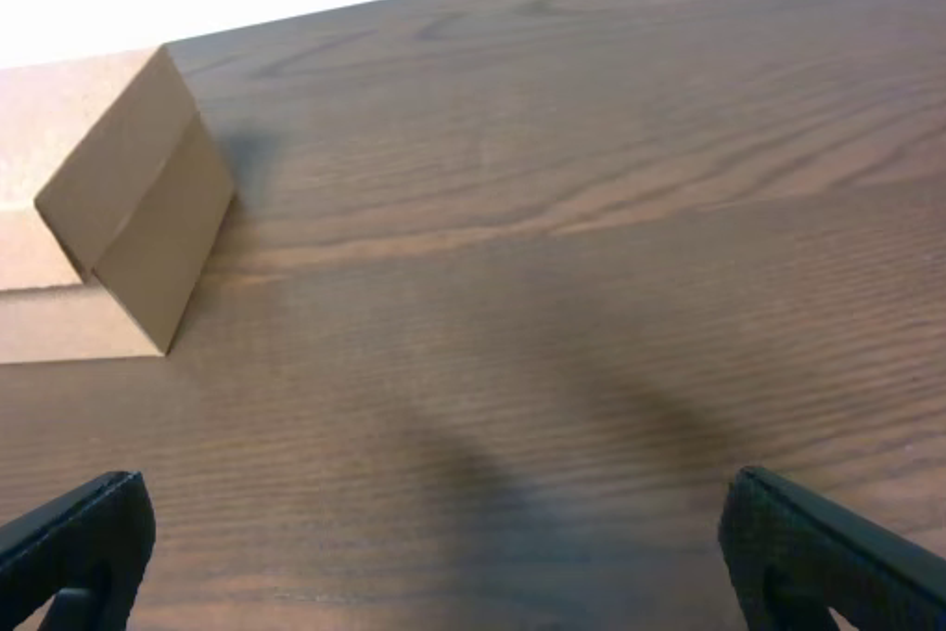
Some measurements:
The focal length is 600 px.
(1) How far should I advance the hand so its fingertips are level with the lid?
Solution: approximately 17.7 cm
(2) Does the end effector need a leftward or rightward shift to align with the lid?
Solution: left
